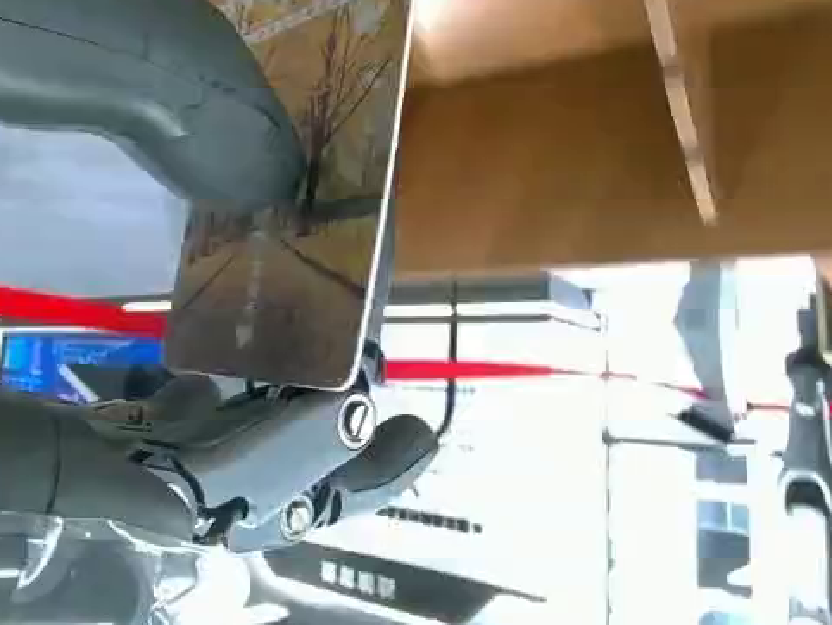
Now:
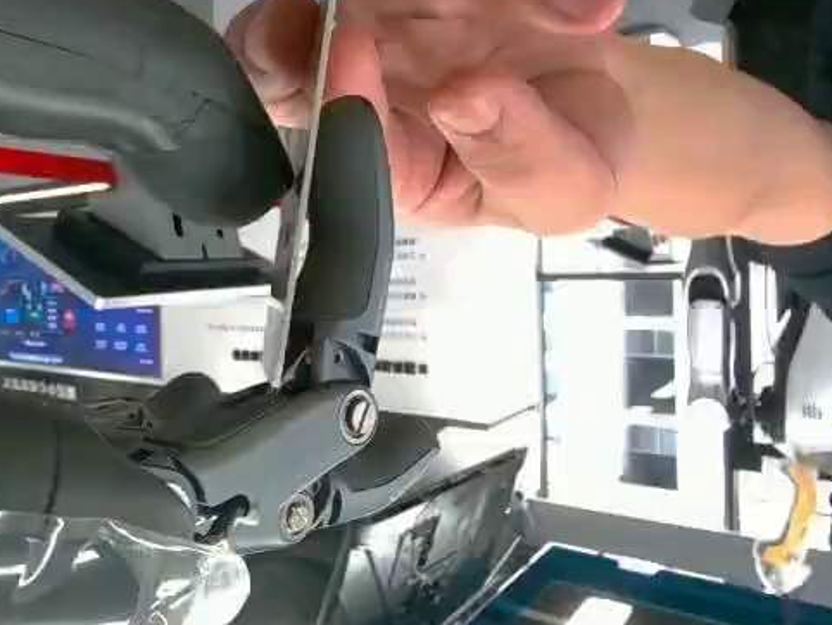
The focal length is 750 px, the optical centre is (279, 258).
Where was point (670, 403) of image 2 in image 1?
[747, 590]
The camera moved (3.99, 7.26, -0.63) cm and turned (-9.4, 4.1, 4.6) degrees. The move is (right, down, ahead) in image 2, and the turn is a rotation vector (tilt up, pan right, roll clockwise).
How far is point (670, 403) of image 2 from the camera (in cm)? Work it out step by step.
Match in image 1: (747, 590)
Lens distortion: small
With the camera's turn undone = (747, 590) rotated by (9.4, -4.1, -4.6) degrees = (672, 409)
Parallax in y = 409 − 403 = 6 px, too small to triangulate
Depth by eye ≈ 528.8 cm
